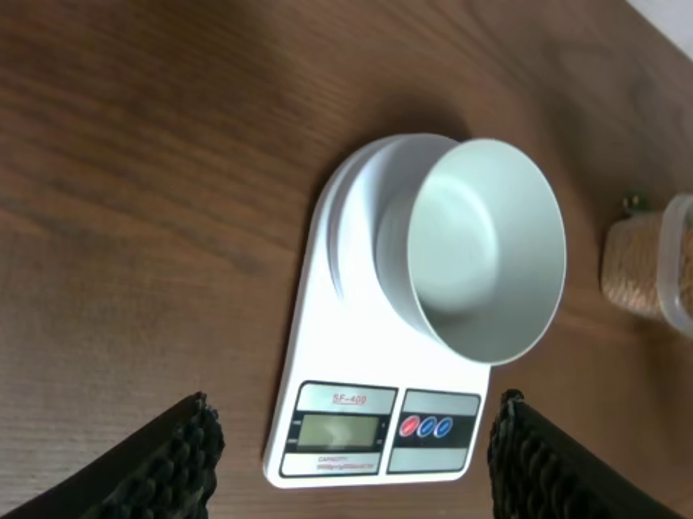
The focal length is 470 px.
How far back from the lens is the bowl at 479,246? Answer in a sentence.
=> That's 30.0 cm.
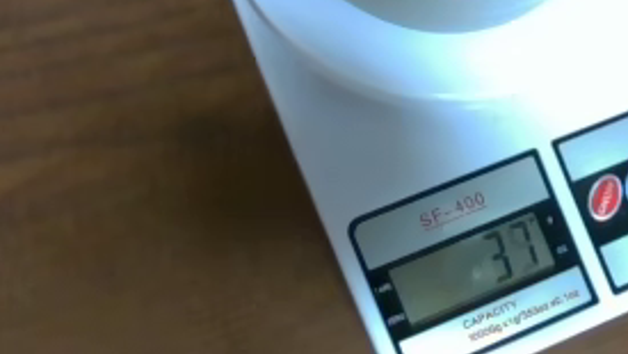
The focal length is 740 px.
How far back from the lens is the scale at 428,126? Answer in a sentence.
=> That's 24.3 cm.
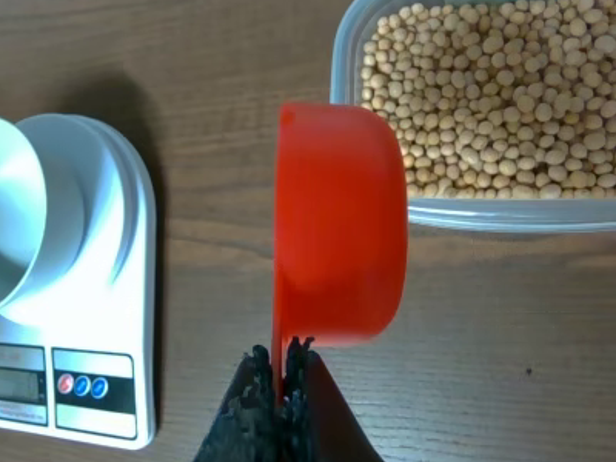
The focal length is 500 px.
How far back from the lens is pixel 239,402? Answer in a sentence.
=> That's 7.7 cm.
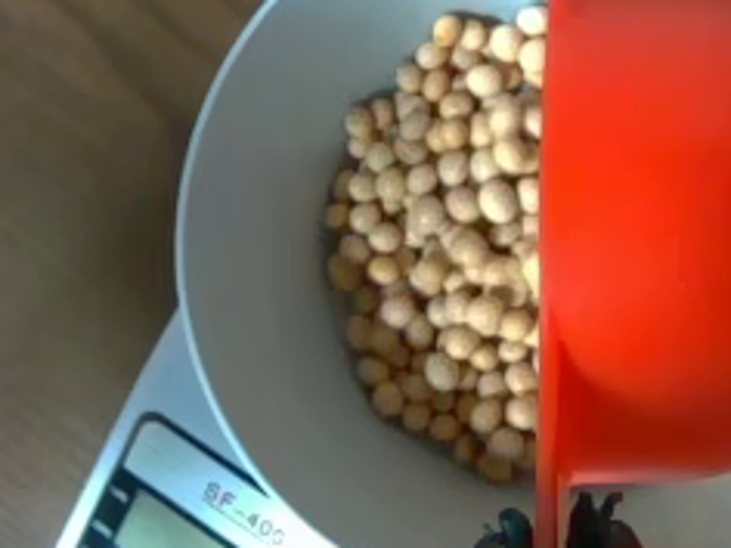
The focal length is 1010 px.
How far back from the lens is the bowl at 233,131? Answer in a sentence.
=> That's 17.9 cm.
